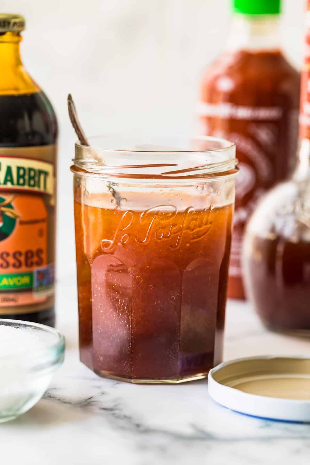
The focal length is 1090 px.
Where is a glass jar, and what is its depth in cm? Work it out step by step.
Location: (153, 255)
Opposite edges: (149, 382), (157, 140)
Size in the image = √((157 − 149)² + (382 − 140)²) = 242 px
True size ≈ 12.1 cm
Distance from the camera = focal length × true size / size in the image = 1090 × 12.1 / 242 = 54.5 cm
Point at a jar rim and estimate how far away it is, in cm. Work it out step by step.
Location: (156, 157)
Opposite edges: (72, 160), (235, 159)
Size in the image = √((235 − 72)² + (160 − 159)²) = 163 px
True size ≈ 8.1 cm
Distance from the camera = focal length × true size / size in the image = 1090 × 8.1 / 163 = 54.2 cm
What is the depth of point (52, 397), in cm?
54.1
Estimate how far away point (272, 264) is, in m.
0.647
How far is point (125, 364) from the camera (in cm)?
55.4
